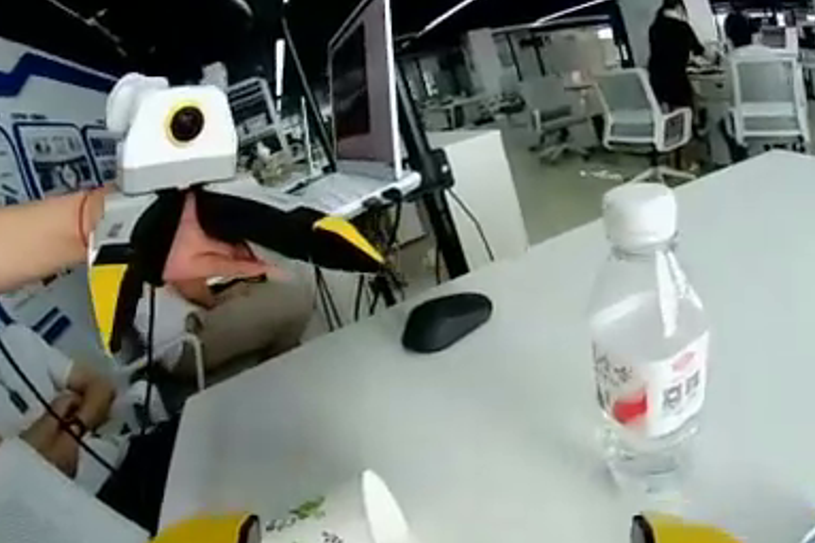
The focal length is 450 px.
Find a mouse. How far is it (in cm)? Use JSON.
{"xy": [437, 322], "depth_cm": 44.4}
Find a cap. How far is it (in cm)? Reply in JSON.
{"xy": [639, 209], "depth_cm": 15.9}
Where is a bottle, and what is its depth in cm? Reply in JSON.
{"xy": [650, 326], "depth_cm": 17.5}
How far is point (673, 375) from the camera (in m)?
0.178
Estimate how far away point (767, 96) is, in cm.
188.5
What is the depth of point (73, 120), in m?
2.298
